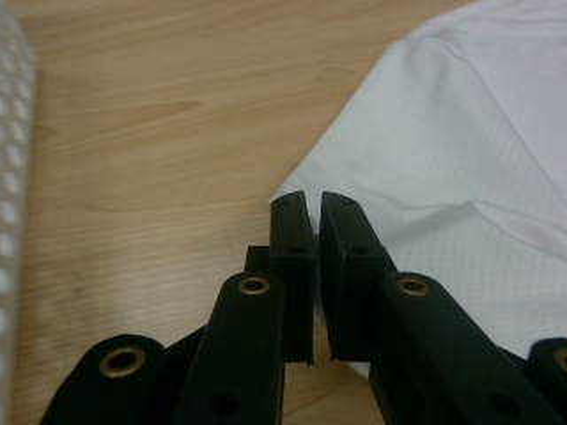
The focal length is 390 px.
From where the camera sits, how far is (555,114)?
189 millimetres

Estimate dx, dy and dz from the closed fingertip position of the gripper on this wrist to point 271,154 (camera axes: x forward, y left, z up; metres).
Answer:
(0.061, 0.013, 0.034)

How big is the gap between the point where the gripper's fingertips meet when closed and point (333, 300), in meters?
0.033

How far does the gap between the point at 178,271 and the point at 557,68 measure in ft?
0.717

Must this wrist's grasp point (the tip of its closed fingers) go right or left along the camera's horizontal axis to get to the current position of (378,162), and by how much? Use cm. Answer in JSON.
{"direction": "right", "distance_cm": 3.4}

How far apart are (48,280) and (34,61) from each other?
0.125m

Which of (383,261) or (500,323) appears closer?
(383,261)

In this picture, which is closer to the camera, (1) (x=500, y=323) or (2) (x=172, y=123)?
(1) (x=500, y=323)

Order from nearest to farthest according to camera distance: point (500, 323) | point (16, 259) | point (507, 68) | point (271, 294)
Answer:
1. point (271, 294)
2. point (500, 323)
3. point (16, 259)
4. point (507, 68)

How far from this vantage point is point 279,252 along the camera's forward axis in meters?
0.079

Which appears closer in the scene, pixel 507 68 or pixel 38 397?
pixel 38 397

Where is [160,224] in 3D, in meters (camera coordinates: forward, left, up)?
(0.156, 0.050, -0.005)

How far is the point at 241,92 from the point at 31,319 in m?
0.136

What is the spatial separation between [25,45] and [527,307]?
0.247 meters

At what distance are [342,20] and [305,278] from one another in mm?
198

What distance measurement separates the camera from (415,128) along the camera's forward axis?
180 millimetres

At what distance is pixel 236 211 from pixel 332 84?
89mm

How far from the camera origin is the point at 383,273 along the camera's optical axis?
78 mm

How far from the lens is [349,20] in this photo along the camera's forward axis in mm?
228

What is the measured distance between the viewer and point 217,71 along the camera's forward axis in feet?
0.670

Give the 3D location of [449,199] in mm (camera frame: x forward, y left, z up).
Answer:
(162, -69, 6)

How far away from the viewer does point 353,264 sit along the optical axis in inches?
3.05

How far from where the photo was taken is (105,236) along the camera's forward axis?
0.154 meters

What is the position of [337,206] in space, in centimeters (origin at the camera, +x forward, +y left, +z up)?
(9.7, -1.4, 0.2)

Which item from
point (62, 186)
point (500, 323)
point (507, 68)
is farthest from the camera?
point (507, 68)

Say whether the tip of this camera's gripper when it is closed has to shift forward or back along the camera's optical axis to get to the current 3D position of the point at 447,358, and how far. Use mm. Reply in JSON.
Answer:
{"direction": "back", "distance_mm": 58}

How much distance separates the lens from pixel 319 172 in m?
0.169
